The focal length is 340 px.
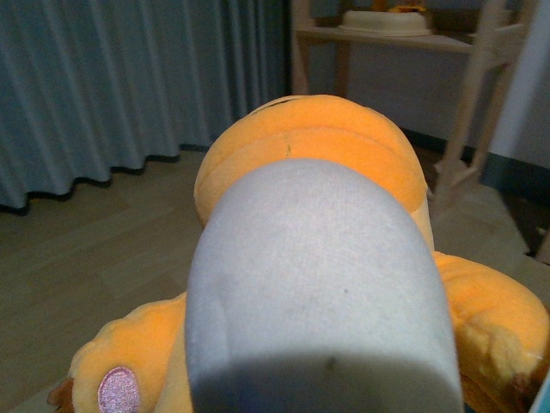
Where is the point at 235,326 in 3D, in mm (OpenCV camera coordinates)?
(-9, 25, 74)

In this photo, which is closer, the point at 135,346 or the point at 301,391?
the point at 301,391

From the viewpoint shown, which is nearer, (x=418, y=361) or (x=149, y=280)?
(x=418, y=361)

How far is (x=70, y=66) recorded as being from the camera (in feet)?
3.358

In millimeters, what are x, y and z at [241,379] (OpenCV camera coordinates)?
(-7, 35, 70)

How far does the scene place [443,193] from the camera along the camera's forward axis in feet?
3.086

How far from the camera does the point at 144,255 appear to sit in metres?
0.904

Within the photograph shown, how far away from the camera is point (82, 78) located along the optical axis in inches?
42.78

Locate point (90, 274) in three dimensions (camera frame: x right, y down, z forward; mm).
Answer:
(-463, 162, 852)

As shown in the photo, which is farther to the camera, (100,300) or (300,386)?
(100,300)

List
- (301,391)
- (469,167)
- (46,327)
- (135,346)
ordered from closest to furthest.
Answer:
(301,391) → (135,346) → (46,327) → (469,167)

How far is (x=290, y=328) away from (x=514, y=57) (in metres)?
1.164

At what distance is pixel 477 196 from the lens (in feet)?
3.429

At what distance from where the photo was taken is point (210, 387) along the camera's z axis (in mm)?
74

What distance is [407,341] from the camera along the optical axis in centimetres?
7.1

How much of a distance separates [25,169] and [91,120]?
26.9cm

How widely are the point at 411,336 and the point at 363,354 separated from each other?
0.041ft

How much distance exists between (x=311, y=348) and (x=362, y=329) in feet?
0.036

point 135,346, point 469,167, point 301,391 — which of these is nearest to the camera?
point 301,391

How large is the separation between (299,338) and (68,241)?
3.492 ft

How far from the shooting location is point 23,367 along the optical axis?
0.659m

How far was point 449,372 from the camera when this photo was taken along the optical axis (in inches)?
2.94
